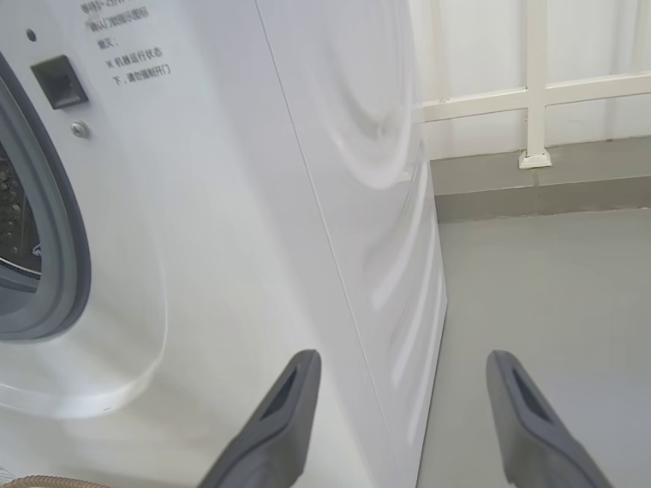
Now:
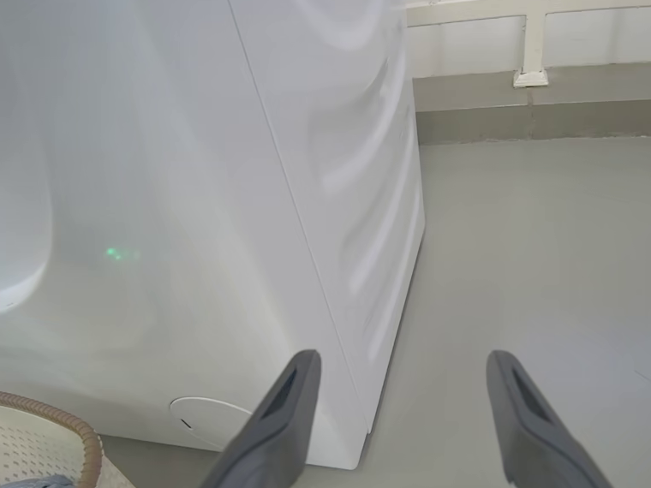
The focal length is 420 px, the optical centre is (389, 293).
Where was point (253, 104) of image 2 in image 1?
[325, 260]
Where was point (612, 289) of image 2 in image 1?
[627, 361]
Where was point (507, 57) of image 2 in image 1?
[511, 140]
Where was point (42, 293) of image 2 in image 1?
[138, 400]
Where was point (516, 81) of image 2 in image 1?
[522, 163]
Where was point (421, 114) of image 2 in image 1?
[438, 197]
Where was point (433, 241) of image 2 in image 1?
[456, 317]
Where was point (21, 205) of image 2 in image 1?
[130, 331]
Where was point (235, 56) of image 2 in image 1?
[314, 231]
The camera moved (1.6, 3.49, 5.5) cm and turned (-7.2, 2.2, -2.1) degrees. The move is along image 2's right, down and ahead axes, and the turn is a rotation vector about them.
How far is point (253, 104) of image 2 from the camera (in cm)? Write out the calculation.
In image 1: (325, 260)
Lens distortion: small
Without the rotation = (325, 260) rotated by (7.2, -2.2, 2.1) degrees = (309, 203)
Disparity in y = 203 - 104 = 99 px
Pixels from centre = 203 - 293 = -90 px
Depth = (focal length * move down - pixels from centre * move ahead) / disparity = (420 * 3.49 - (-90) * 5.5) / 99 = (1465.8 - (-495)) / 99 = 1960.8 / 99 = 19.8 cm
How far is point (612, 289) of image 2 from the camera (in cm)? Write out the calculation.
In image 1: (627, 361)
Lens distortion: small
Without the rotation = (627, 361) rotated by (7.2, -2.2, 2.1) degrees = (602, 315)
Disparity in y = 315 - 289 = 26 px
Pixels from centre = 315 - 293 = 22 px
Depth = (focal length * move down - pixels from centre * move ahead) / disparity = (420 * 3.49 - 22 * 5.5) / 26 = (1465.8 - 121) / 26 = 1344.8 / 26 = 51.7 cm
